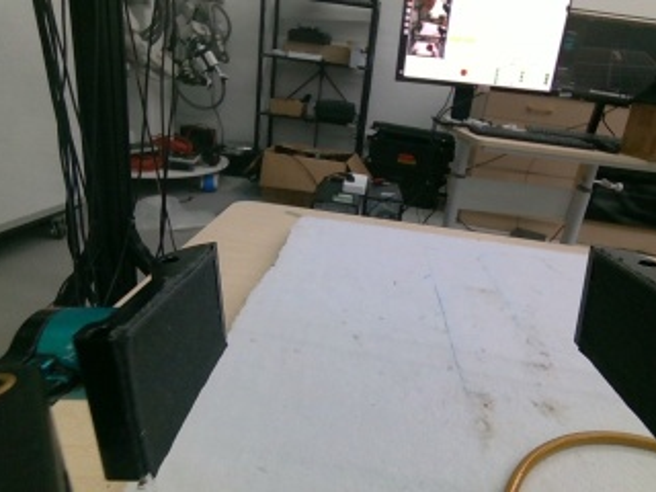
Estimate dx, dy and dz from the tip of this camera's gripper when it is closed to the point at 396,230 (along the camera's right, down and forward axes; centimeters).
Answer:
(5.8, -2.4, 36.6)

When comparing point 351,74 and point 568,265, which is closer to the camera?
point 568,265

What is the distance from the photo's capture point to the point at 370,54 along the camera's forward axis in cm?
309.4

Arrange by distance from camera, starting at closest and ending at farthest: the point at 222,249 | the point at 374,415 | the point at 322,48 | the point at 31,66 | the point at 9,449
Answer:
1. the point at 9,449
2. the point at 374,415
3. the point at 222,249
4. the point at 31,66
5. the point at 322,48

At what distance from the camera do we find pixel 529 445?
0.673 feet

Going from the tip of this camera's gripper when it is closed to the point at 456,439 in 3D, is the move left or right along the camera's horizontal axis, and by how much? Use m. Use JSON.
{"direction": "right", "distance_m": 0.043}

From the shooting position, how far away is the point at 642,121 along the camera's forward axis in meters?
1.494

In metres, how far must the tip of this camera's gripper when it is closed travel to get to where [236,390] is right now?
0.143

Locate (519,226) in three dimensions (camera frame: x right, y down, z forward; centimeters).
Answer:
(113.6, -11.6, 256.3)

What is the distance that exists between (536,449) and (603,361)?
132mm

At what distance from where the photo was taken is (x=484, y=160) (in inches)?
104.81

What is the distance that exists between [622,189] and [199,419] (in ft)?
10.457

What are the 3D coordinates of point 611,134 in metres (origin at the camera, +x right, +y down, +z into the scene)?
(1.383, -0.545, 2.068)

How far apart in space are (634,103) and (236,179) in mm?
2530

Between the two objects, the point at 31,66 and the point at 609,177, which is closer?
the point at 31,66

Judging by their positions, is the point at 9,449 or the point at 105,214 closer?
the point at 9,449

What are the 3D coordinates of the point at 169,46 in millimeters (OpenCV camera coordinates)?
(-937, -1186, 2692)

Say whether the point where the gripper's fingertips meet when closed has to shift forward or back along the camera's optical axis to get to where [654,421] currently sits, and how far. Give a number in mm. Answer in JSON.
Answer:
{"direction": "back", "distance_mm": 36}

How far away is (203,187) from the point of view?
302.3 centimetres

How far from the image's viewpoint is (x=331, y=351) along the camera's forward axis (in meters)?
0.262

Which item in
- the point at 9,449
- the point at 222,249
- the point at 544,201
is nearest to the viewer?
the point at 9,449

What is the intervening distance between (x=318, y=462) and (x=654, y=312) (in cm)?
14.9

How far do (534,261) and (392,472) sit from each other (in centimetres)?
32.2

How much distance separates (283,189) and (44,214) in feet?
4.219

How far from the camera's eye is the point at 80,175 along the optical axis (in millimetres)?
1182

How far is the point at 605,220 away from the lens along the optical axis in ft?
9.111

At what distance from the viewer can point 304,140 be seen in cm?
347.8
